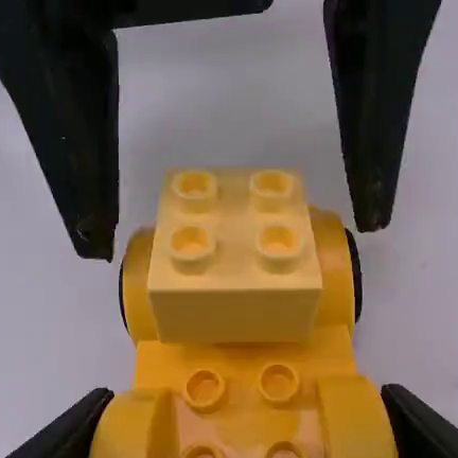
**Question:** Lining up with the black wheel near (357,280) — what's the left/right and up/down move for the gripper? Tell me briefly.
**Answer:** Just 0.03 metres right and 0.02 metres up.

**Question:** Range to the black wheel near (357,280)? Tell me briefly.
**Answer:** 0.11 metres, roughly.

